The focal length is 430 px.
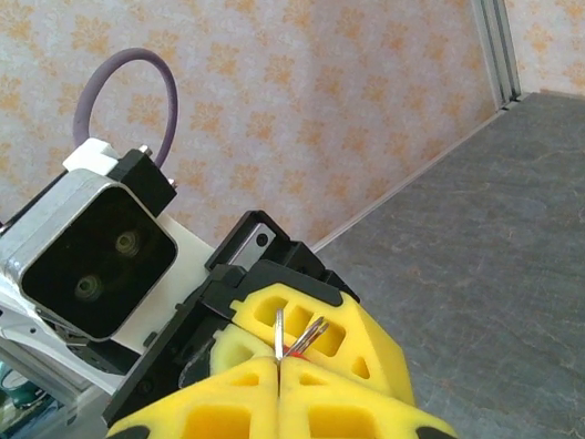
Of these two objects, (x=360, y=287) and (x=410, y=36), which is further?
(x=410, y=36)

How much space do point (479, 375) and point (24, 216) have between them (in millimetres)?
483

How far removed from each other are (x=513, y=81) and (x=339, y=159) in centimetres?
38.8

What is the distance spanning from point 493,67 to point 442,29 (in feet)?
0.475

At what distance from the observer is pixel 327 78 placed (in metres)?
0.740

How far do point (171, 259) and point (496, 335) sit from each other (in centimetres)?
46.2

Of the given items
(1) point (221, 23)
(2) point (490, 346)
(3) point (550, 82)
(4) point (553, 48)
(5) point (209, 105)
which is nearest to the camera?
(2) point (490, 346)

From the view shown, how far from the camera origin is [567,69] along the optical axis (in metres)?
0.752

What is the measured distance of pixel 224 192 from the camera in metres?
0.750

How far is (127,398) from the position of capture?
0.147 metres

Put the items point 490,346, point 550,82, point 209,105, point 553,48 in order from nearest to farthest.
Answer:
point 490,346 < point 209,105 < point 553,48 < point 550,82

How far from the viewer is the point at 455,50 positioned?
81.6 centimetres

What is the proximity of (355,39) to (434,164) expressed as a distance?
10.43 inches

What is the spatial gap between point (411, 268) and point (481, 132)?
0.335 metres

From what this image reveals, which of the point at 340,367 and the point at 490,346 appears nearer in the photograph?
the point at 340,367

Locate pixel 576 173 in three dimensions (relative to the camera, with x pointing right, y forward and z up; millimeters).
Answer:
(409, 629, 66)

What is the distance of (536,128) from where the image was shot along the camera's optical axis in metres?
0.742

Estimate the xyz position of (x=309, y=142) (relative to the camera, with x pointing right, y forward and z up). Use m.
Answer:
(0.030, 0.775, 0.138)

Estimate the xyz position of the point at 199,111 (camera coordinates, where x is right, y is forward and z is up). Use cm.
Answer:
(-14.7, 68.0, 17.1)

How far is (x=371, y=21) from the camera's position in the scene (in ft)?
2.398

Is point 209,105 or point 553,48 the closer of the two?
point 209,105

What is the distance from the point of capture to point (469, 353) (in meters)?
0.504

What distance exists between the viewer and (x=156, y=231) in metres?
0.149
